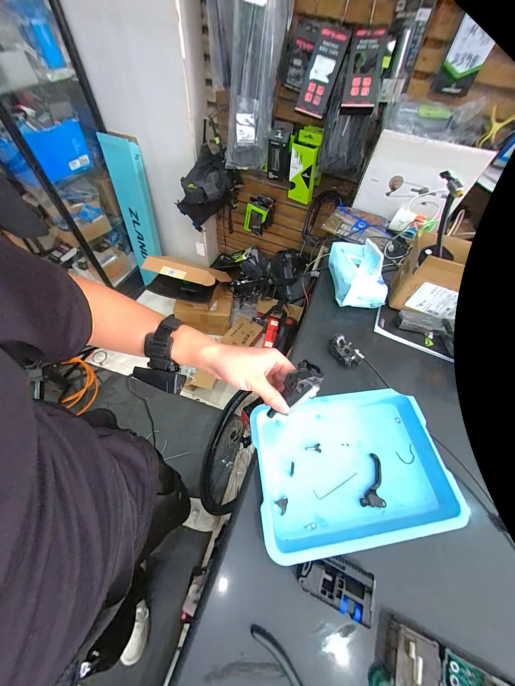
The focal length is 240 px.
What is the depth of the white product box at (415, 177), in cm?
76.4
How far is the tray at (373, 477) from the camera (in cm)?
41.6
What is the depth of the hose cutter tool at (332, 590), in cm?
33.7
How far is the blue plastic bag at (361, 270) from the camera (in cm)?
62.5
